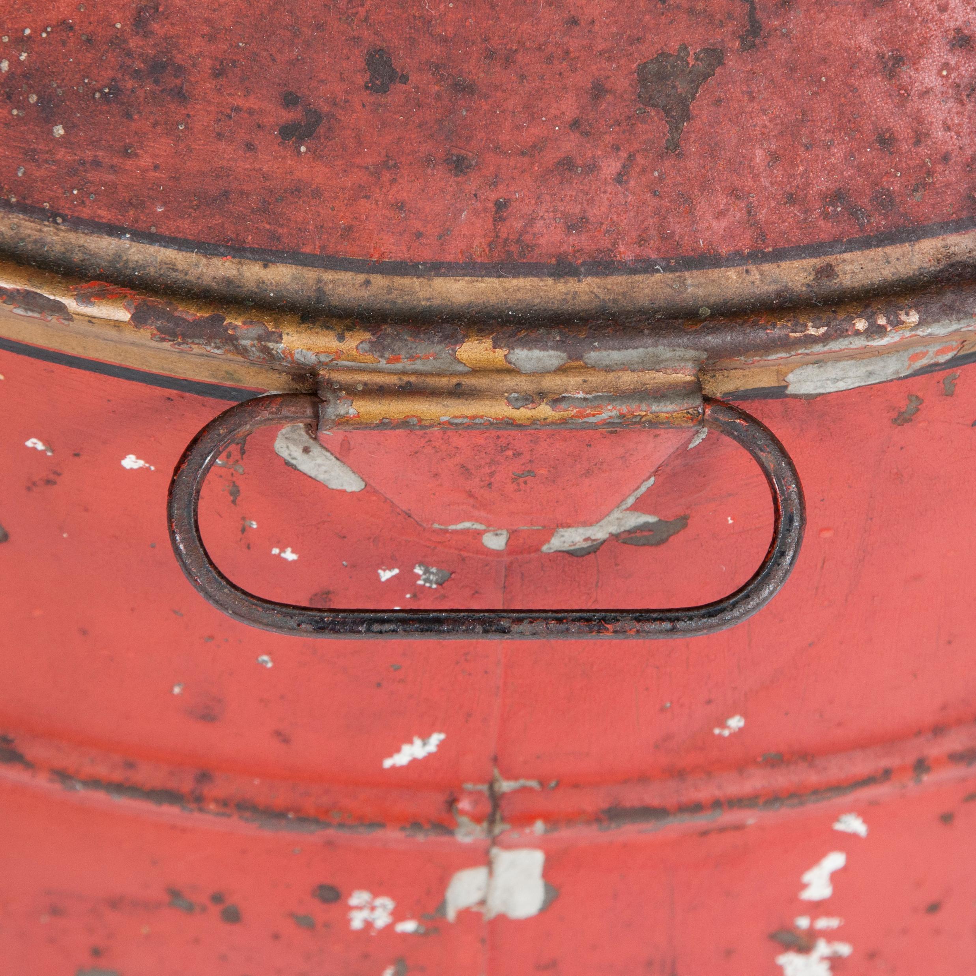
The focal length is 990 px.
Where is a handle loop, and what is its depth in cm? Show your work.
Position in the image: (475, 619)
Opposite edges: (173, 541), (793, 560)
Size in pixels = √((793 - 173)² + (560 - 541)²) = 620 px
Real size ≈ 10.2 cm
Distance from the camera = focal length · real size / size in pixels = 990 · 10.2 / 620 = 16.3 cm
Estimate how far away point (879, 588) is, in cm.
20.2
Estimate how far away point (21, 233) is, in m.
0.157
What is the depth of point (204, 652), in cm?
20.5
